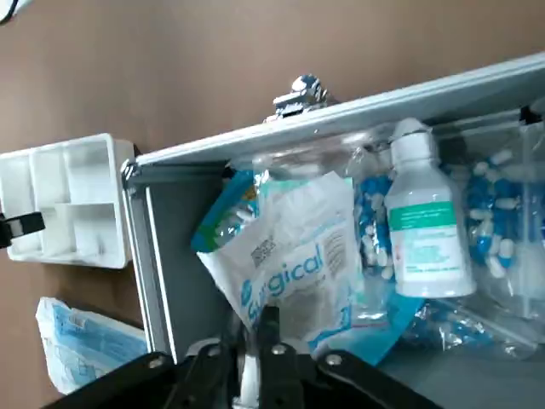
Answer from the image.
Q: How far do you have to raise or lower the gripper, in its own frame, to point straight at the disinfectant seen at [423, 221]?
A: Move the gripper 41 mm up.
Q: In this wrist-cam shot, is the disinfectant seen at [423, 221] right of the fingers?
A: Yes
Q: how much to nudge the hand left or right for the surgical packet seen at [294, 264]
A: Looks like 18 mm to the right.
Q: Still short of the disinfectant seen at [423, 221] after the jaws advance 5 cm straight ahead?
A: No
